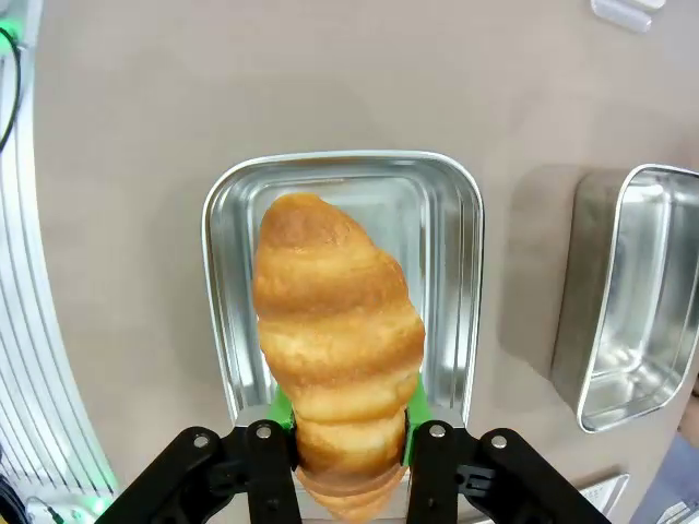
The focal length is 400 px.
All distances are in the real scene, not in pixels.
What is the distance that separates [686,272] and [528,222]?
6.04 inches

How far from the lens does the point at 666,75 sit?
0.716ft

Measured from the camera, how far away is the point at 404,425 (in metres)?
0.114

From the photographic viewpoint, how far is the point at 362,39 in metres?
0.200

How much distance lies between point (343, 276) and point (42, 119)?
23.9cm

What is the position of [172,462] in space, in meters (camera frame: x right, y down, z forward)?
(-0.046, 0.049, 0.086)

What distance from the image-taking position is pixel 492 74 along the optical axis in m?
0.212

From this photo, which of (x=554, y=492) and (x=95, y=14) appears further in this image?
(x=95, y=14)

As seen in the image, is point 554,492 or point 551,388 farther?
point 551,388

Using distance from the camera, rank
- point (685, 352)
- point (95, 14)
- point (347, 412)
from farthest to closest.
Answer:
point (685, 352), point (95, 14), point (347, 412)

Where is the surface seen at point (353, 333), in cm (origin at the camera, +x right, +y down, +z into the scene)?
(0.1, 1.6, 10.1)

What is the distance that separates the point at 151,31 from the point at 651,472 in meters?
0.658

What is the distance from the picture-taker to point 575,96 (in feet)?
0.717

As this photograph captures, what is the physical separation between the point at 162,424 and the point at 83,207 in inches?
6.32

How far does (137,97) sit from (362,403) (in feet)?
0.688

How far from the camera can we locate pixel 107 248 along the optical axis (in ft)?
0.707

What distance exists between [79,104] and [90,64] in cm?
2.6

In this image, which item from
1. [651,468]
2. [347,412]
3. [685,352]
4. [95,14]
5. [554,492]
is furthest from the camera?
[651,468]

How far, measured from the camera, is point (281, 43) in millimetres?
196

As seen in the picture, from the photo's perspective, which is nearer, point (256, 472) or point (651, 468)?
point (256, 472)

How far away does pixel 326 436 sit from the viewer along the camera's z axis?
0.105 meters

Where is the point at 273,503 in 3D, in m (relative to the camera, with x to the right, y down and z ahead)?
(-0.017, 0.053, 0.077)

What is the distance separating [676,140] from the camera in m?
0.233
